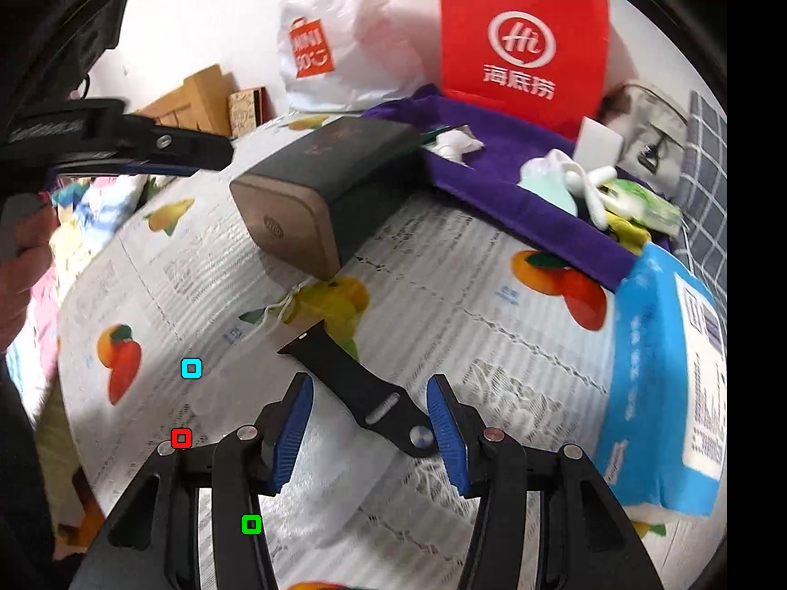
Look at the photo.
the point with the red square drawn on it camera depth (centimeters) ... 12.2
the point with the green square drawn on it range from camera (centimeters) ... 4.3
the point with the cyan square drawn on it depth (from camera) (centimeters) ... 14.6
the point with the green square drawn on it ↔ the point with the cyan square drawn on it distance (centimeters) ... 13.4
